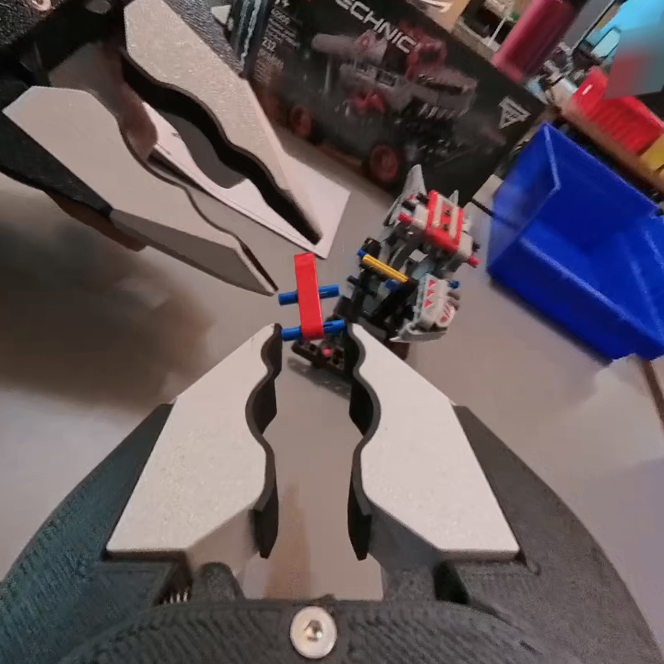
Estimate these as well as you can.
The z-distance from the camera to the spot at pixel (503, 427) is 30 cm.
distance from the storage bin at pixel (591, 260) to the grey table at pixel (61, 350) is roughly 72 cm
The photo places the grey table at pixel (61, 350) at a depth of 18 cm.
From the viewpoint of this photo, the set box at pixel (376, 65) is 38 cm away.
